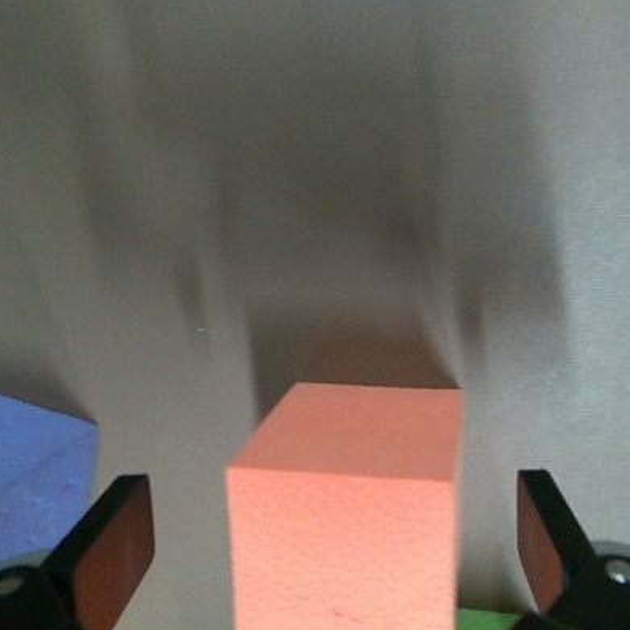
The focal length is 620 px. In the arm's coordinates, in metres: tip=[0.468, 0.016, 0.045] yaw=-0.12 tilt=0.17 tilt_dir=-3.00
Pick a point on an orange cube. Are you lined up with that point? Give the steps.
Orange cube: at (340, 523)
Where the gripper would land: (336, 480)
Offset right in the image ≈ 0.002 m
Offset up in the image ≈ -0.009 m
Image right, in the arm's axes = (cos(yaw), sin(yaw)) = (cos(-0.12), sin(-0.12)) = (0.993, -0.120)
Image up, in the arm's axes = (-sin(yaw), cos(yaw)) = (0.120, 0.993)
Move = offset right · image right + offset up · image up = 0.002 · (0.993, -0.120) + (-0.009) · (0.120, 0.993) = (0.001, -0.009) m
New position = tip + move = (0.468, 0.016) + (0.001, -0.009) = (0.469, 0.007) m
Length of the move = √(0.001² + (-0.009)²) = 0.009 m
Lined up (within 0.02 m)? 0.009 < 0.02, so yes
